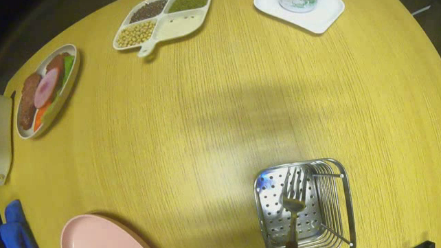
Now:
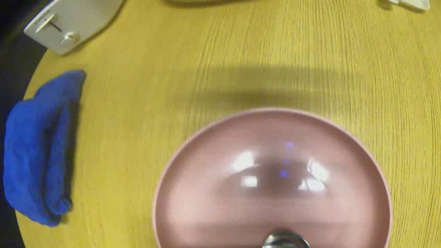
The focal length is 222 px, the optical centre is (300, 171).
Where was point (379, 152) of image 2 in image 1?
[148, 216]
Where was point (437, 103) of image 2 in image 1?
[191, 148]
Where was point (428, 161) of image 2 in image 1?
[193, 209]
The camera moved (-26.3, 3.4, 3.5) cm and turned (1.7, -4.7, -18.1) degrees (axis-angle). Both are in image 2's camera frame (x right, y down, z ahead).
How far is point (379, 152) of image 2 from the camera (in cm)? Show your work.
In image 1: (148, 216)
Lens distortion: too large to triangulate
Depth: about 20.7 cm
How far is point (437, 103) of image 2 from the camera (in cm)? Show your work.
In image 1: (191, 148)
Lens distortion: too large to triangulate
Depth: about 21.9 cm
